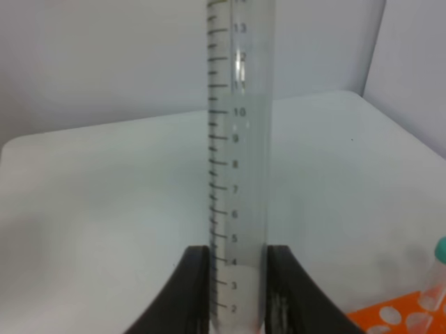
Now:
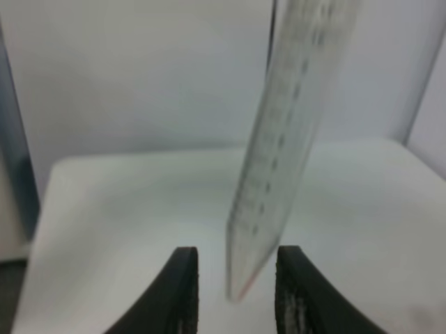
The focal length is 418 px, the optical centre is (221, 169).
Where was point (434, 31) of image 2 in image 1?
out of view
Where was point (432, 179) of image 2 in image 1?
[389, 126]
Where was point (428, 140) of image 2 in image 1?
[384, 89]
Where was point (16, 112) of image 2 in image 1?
out of view
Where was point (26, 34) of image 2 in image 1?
out of view
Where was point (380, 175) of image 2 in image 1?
[339, 128]
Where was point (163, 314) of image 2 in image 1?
on the gripper
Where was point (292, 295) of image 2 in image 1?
on the gripper
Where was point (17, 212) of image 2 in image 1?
out of view
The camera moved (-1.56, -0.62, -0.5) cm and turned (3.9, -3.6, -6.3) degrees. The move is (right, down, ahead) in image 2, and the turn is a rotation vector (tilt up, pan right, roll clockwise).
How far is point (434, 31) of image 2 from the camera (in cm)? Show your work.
Match in image 1: out of view, so can't triangulate
Depth by eye ≈ 65.4 cm
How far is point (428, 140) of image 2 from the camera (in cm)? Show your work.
Match in image 1: (384, 89)
Lens distortion: small
Without the rotation = (384, 89) rotated by (-3.9, 3.6, 6.3) degrees = (420, 136)
Disparity in x = 420 − 428 = -8 px, too small to triangulate
Depth by eye ≈ 68.7 cm
